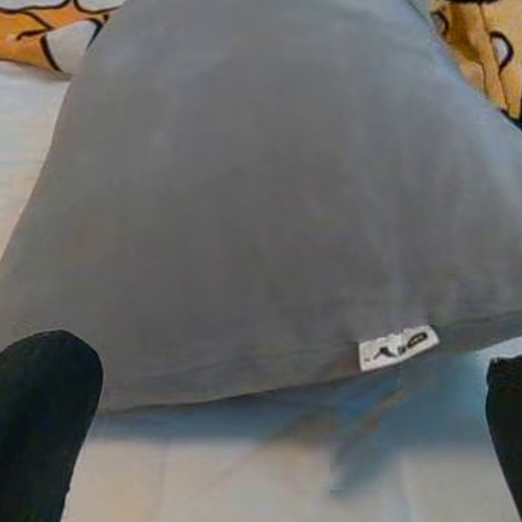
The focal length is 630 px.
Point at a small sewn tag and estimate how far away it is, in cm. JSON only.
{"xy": [400, 345], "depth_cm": 23.2}
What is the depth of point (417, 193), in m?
0.23
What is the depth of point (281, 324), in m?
0.24
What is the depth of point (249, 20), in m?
0.28
